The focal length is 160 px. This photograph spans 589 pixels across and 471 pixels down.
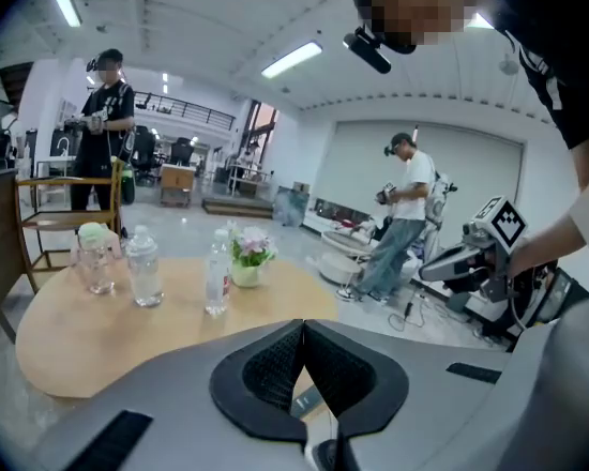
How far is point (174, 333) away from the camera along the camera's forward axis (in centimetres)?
27.9

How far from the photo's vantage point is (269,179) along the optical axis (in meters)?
4.537

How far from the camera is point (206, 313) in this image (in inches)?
14.48

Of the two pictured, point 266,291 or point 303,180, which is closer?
point 266,291

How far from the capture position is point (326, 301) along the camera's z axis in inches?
21.95

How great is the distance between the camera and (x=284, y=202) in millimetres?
3325

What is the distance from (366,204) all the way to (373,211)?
0.173 metres

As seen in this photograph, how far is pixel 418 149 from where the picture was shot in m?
2.066

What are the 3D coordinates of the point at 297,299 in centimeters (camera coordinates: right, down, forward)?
(0.9, 21.9, 53.2)

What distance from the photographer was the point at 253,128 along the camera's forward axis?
487.3 cm

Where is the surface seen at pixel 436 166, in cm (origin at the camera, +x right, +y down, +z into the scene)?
(217.6, -109.0, 190.2)

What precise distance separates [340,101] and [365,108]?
63.0 cm

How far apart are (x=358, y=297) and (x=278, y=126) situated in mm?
4856

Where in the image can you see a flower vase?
[248,256]

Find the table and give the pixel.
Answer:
(81,332)

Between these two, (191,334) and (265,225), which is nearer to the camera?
(191,334)

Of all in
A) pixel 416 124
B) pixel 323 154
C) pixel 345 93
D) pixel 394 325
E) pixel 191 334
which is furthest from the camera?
pixel 323 154

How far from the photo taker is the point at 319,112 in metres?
3.218

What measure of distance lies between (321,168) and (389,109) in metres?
1.764
